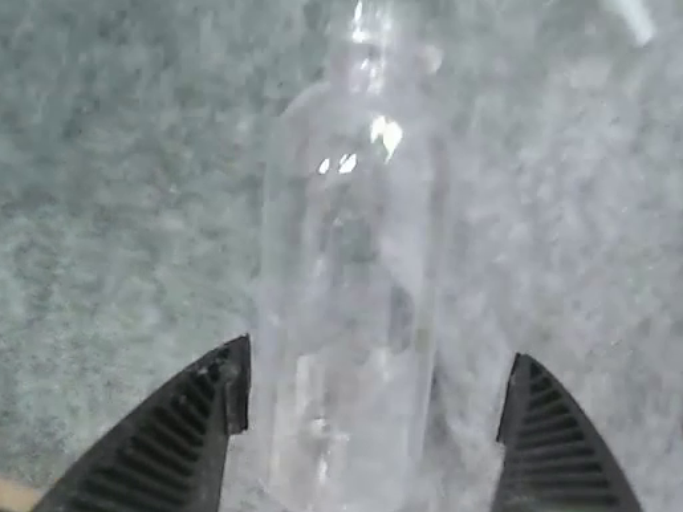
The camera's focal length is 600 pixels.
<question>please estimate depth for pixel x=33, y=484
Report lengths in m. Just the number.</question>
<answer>0.174</answer>
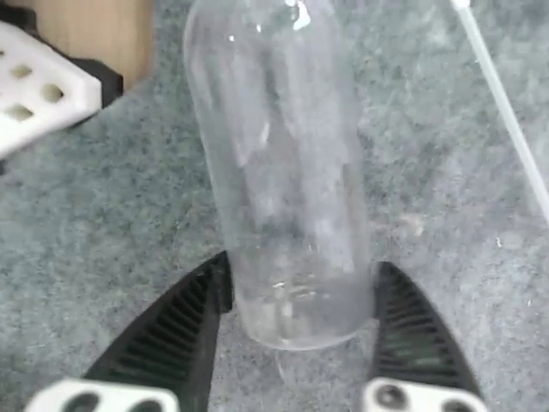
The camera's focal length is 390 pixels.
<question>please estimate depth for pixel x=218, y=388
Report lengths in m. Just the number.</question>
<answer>0.152</answer>
